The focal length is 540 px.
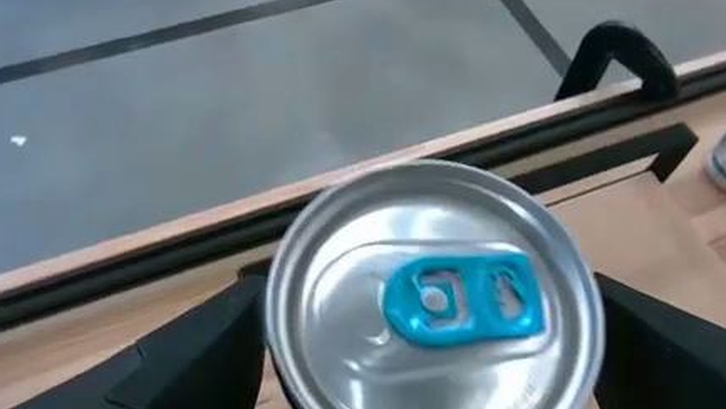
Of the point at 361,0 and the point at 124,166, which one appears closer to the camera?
the point at 124,166

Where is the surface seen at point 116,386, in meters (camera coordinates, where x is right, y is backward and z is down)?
(-0.029, -0.063, 0.021)

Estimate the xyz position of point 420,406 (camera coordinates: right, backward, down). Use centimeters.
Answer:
(0.9, -8.6, 3.2)

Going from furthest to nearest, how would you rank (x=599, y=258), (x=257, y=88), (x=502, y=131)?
(x=257, y=88) > (x=502, y=131) > (x=599, y=258)

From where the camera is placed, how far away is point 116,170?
4.857 ft

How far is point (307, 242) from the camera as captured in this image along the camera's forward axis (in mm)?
96

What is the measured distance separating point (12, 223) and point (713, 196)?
4.989 feet

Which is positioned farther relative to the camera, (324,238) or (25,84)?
(25,84)

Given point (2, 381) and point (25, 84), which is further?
point (25, 84)

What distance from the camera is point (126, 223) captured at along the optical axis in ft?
4.554

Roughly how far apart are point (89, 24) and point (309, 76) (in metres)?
0.775

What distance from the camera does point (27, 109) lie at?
1595mm

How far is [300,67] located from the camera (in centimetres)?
169.3

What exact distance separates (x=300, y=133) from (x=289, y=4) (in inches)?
22.74

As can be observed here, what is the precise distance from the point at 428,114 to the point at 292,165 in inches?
16.79

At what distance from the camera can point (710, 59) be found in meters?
0.515

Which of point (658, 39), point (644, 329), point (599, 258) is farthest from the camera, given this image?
point (658, 39)

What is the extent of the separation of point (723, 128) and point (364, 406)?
0.504m

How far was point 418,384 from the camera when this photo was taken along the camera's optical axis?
87 millimetres

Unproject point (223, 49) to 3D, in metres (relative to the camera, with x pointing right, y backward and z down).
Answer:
(-0.444, -1.738, -0.494)

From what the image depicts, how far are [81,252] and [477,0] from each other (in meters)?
1.777

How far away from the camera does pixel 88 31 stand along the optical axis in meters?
1.782

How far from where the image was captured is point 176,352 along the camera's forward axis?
7.2 cm
